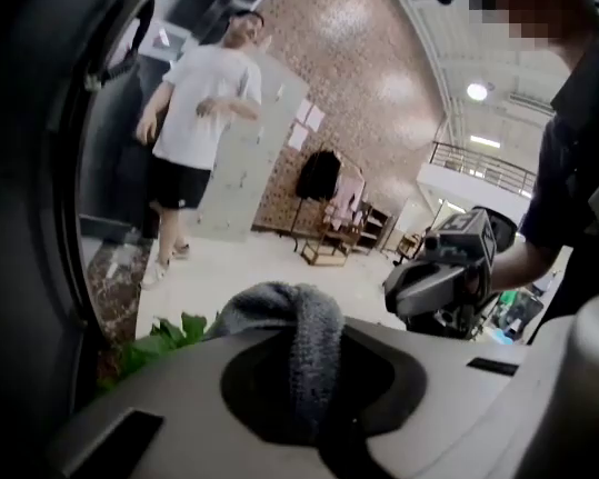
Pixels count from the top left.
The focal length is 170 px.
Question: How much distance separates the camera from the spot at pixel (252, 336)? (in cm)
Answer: 7.9 cm.

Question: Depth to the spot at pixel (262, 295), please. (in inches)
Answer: 4.0 in.

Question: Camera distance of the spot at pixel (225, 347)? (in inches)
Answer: 2.7 in.

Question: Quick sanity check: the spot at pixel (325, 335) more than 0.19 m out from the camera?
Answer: No.

